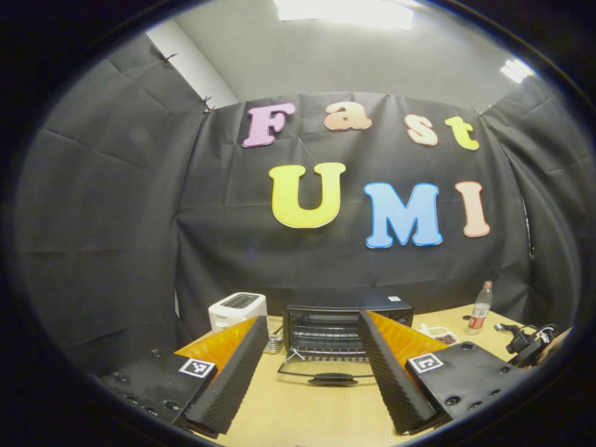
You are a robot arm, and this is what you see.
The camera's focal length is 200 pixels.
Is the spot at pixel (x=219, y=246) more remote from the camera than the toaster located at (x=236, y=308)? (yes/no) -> Yes
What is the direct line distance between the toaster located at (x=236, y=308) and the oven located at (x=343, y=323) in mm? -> 377 millimetres
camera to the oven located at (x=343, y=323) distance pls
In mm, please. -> 617 millimetres
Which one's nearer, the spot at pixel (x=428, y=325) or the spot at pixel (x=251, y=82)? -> The spot at pixel (x=428, y=325)
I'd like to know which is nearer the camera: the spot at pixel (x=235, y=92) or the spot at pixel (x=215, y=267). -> The spot at pixel (x=215, y=267)
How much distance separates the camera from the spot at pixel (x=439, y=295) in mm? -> 680 millimetres
